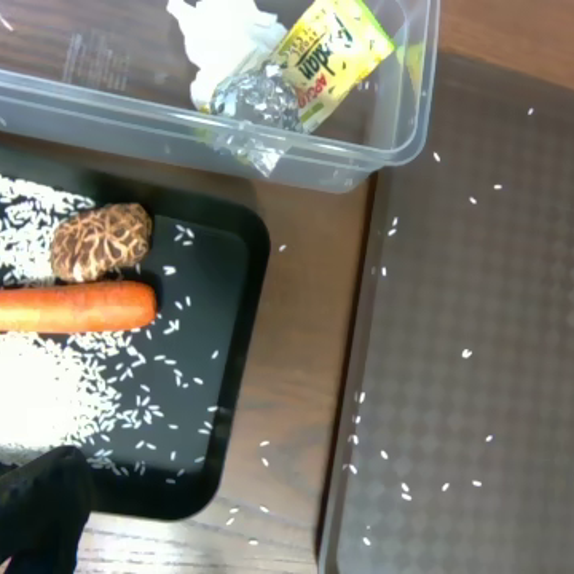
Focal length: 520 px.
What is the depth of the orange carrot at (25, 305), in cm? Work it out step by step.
True size ≈ 2.4 cm
Edge pixels: (24, 289), (27, 330)
Apparent size = √((27 - 24)² + (330 - 289)²) = 41 px
Depth = focal length × true size / apparent size = 520 × 2.4 / 41 = 30.4 cm
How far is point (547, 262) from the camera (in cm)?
39.9
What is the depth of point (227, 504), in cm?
32.8
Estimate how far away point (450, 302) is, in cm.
37.7
